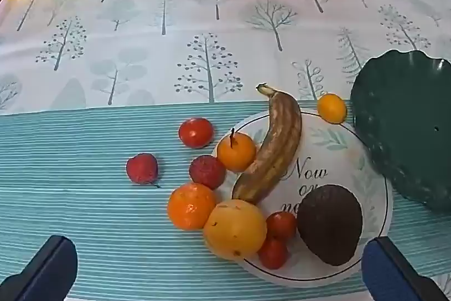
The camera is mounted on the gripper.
**Compared with the stemmed tangerine seen at (236,151), which side edge of the frame is the dark avocado closer to, right or left?**
right

**If the wrist camera rolled 180 degrees about its lens axis, on which side of the large orange seen at (236,229) would the dark avocado appear, right or left?**
left

